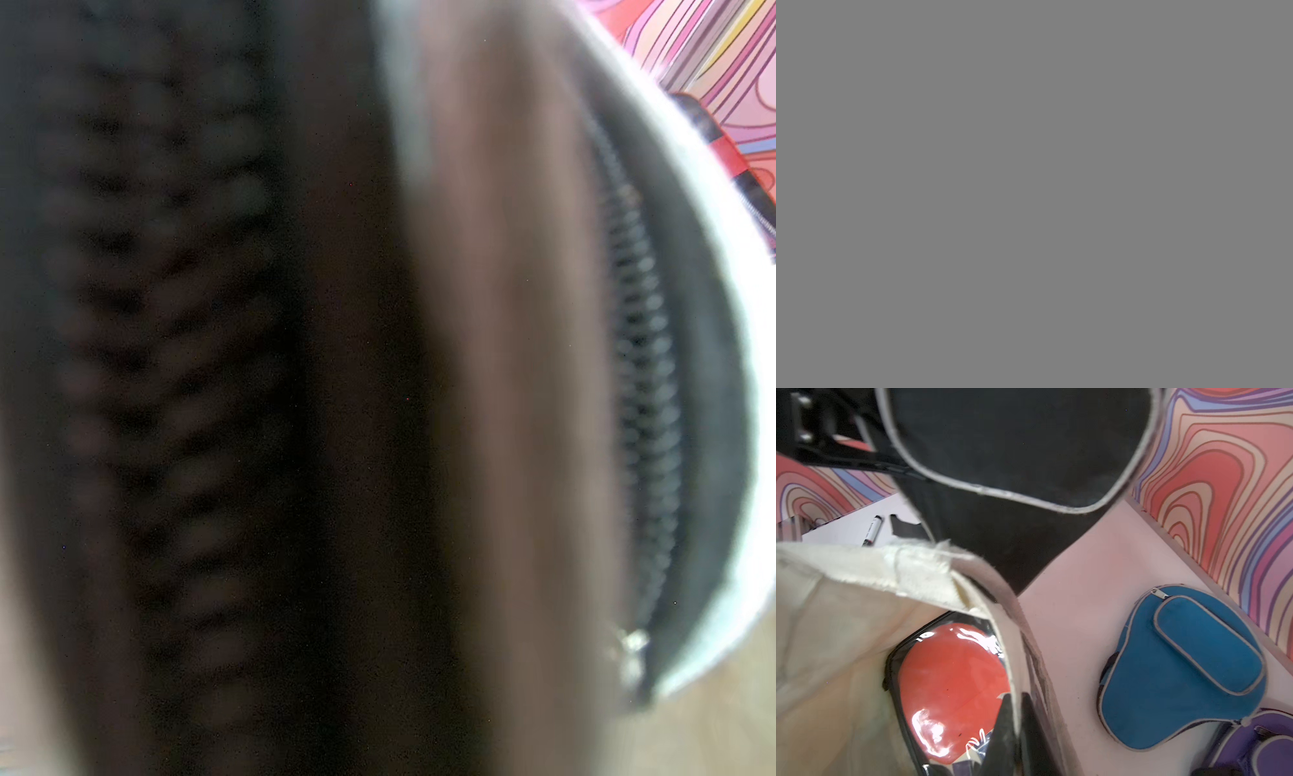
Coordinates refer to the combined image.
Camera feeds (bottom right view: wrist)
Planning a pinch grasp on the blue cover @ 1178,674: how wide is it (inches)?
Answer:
10.1 inches
